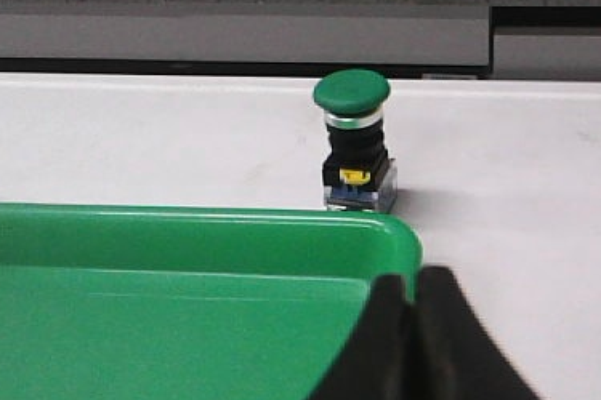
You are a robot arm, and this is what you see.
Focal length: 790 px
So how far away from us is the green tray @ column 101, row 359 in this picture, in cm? 34.1 cm
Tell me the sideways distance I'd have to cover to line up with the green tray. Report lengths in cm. left: 13.5 cm
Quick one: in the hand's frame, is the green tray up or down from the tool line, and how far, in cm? down: 14.7 cm
